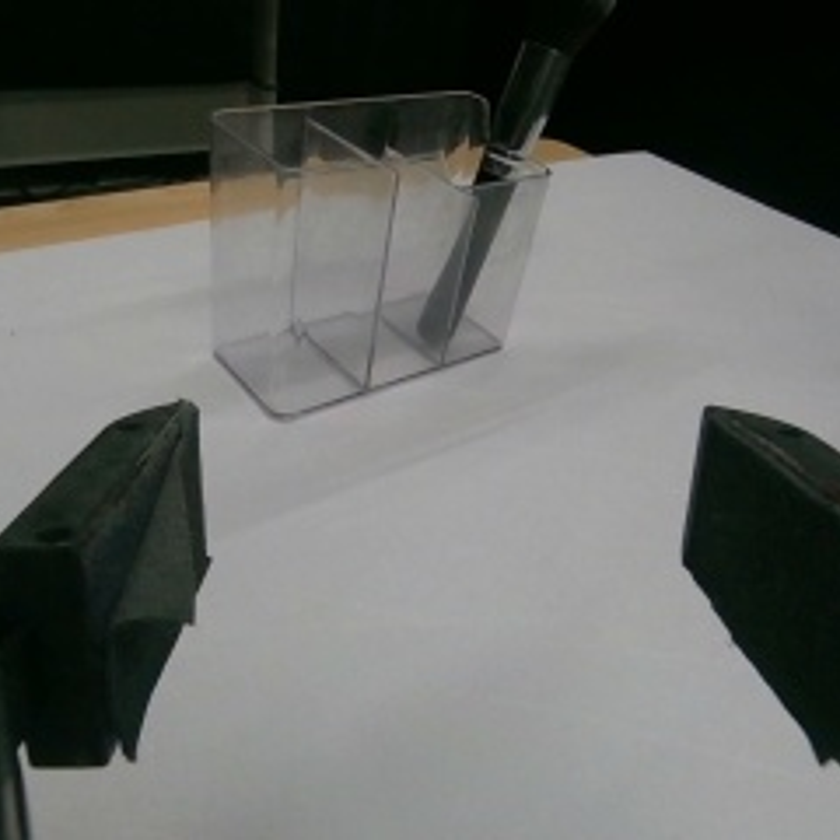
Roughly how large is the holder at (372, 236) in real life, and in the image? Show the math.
Actual span: about 13.1 cm
Edge pixels: (216, 261), (527, 251)
Span in pixels = sqrt((527 - 216)^2 + (261 - 251)^2) = 311 px
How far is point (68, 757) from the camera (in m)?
0.073
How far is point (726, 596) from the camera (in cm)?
9.5
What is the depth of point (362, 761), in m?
0.193
